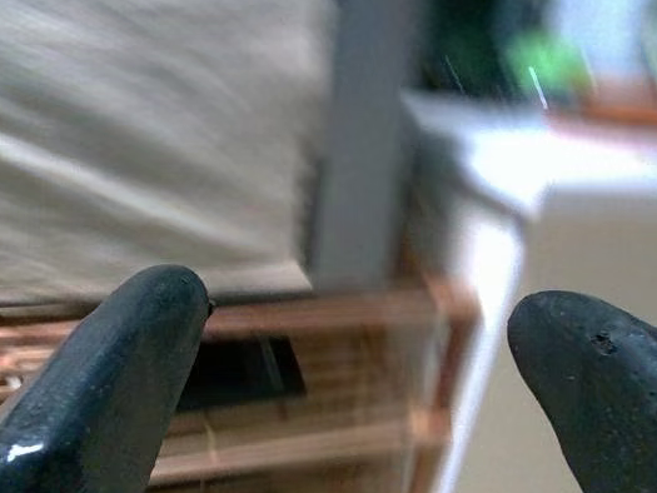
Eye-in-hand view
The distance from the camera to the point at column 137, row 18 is 37.5 cm.
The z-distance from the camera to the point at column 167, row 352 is 8.2 cm.
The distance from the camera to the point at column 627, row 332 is 7.3 cm.
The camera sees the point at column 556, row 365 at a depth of 8.6 cm.
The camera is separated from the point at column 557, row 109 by 88.4 cm.
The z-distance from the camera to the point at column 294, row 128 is 43.2 cm.
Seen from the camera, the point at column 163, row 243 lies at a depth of 43.7 cm.
